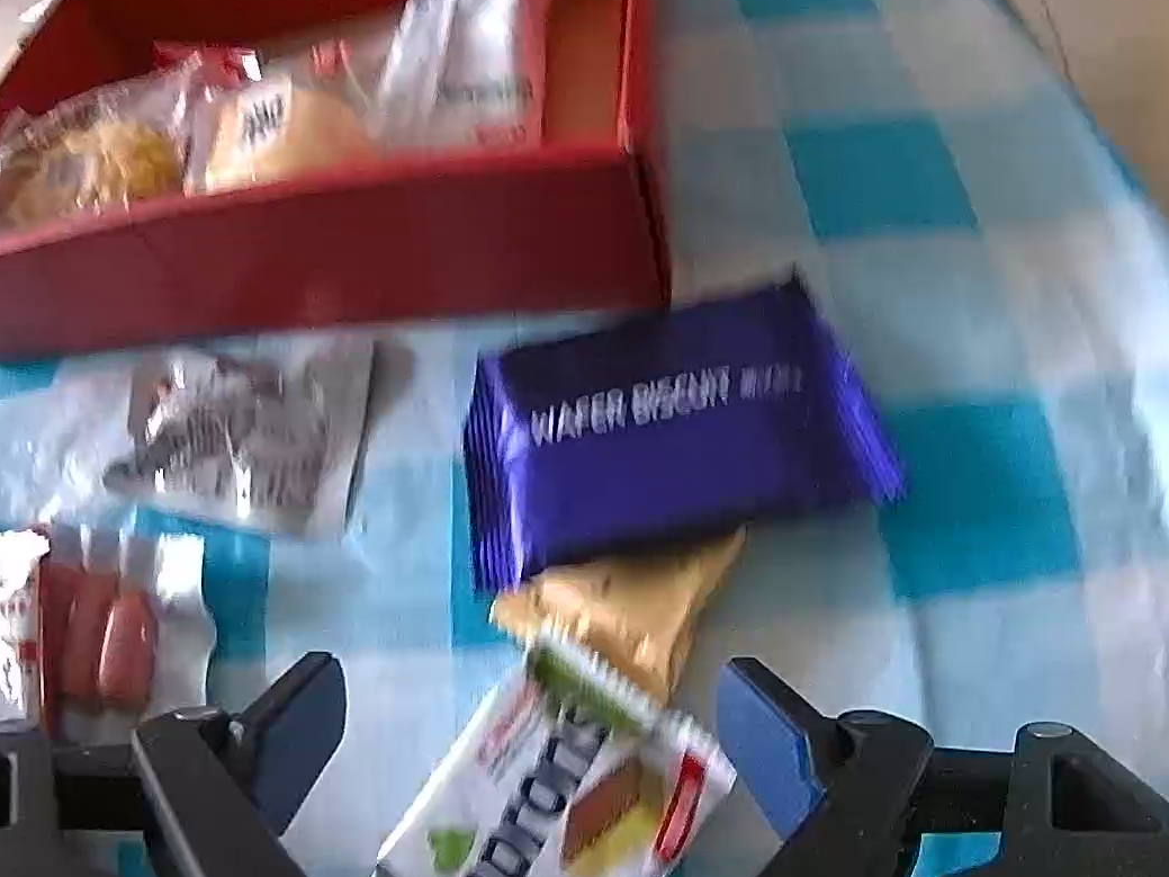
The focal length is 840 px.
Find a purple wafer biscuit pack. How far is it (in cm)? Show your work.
Location: (668, 417)
Endpoints: (466, 473), (865, 383)
Size in pixels = √((865 − 466)² + (473 − 383)²) = 409 px
Real size ≈ 10.6 cm
Depth = focal length × real size ÷ size in pixels = 840 × 10.6 ÷ 409 = 21.8 cm
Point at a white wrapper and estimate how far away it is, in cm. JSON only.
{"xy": [477, 34], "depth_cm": 27.3}
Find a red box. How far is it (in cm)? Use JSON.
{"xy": [320, 248], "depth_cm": 22.2}
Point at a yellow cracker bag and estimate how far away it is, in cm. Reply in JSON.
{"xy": [95, 163], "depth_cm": 26.6}
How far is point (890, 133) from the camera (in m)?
0.25
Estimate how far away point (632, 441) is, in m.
0.20
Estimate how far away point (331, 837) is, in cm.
20.3
